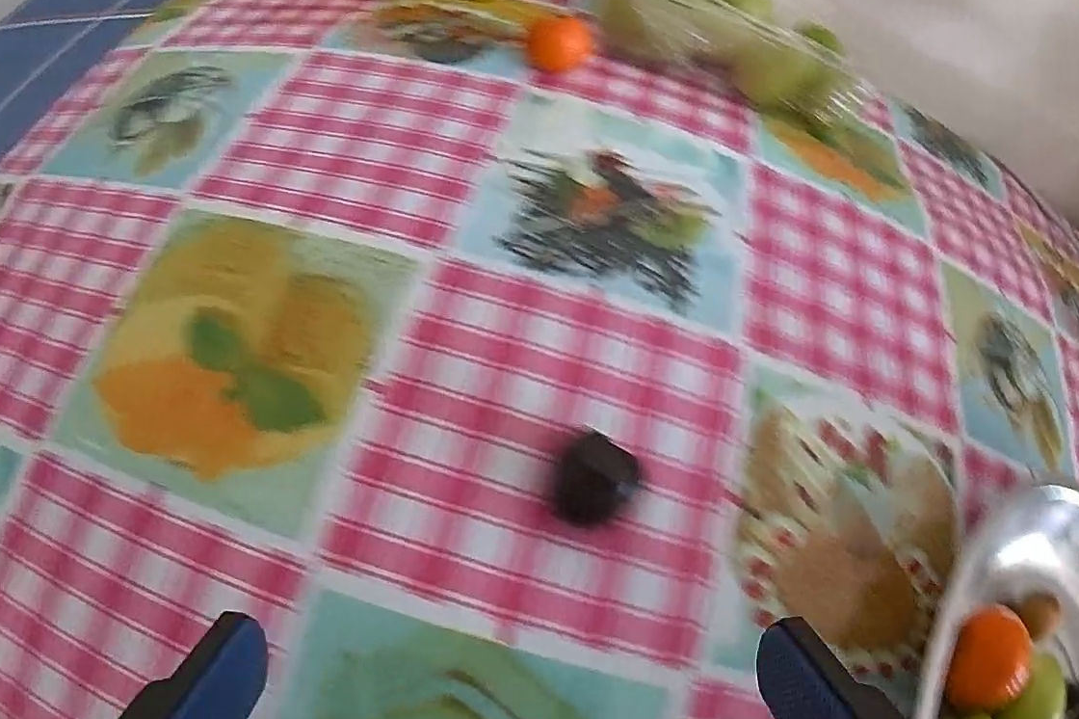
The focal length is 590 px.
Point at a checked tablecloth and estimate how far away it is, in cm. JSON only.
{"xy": [392, 151], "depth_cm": 24.0}
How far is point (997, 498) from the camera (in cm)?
20.8
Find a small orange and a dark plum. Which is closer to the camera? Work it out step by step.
Small orange: at (561, 42), depth ≈ 25.0 cm
Dark plum: at (594, 481), depth ≈ 17.0 cm
Depths: 17.0 < 25.0
Closer to the camera: dark plum
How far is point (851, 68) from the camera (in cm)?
24.2
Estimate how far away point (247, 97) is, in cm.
25.0
